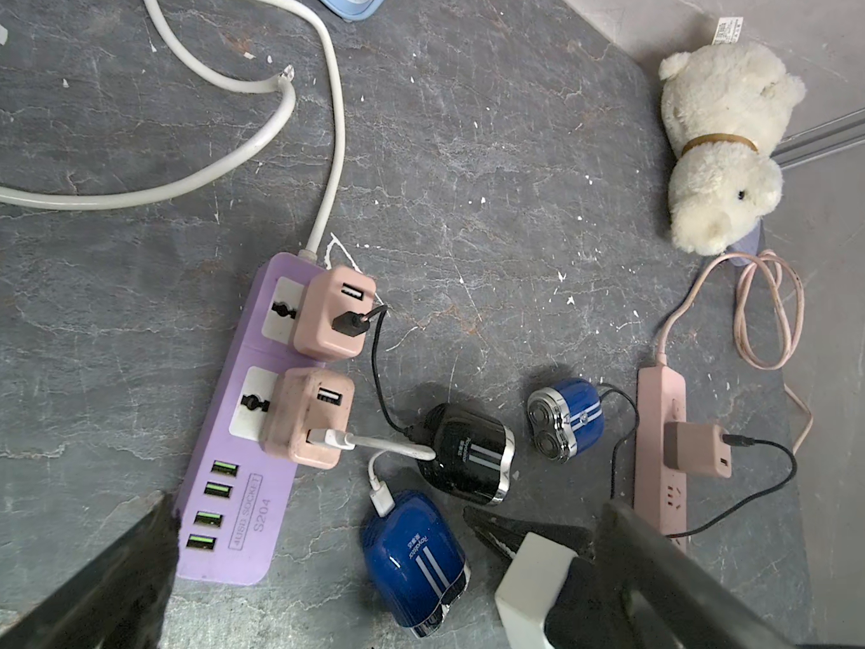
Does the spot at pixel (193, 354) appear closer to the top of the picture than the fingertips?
yes
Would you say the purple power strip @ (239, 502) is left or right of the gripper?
left
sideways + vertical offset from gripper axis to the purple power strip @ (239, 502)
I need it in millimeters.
72 mm to the left, 93 mm down
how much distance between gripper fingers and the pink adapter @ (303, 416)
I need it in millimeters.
100 mm
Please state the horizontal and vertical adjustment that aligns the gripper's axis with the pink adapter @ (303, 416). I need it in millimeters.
37 mm to the left, 43 mm down
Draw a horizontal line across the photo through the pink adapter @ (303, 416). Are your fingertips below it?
yes
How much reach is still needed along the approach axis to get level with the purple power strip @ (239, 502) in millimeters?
82 mm
